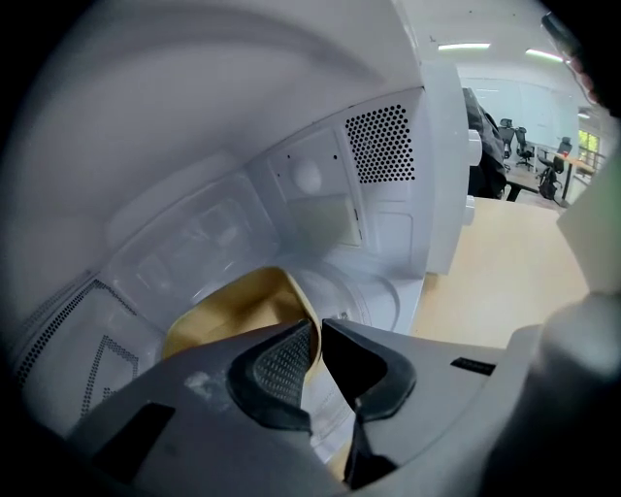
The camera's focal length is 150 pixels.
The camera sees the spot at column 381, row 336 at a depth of 7.2 cm.
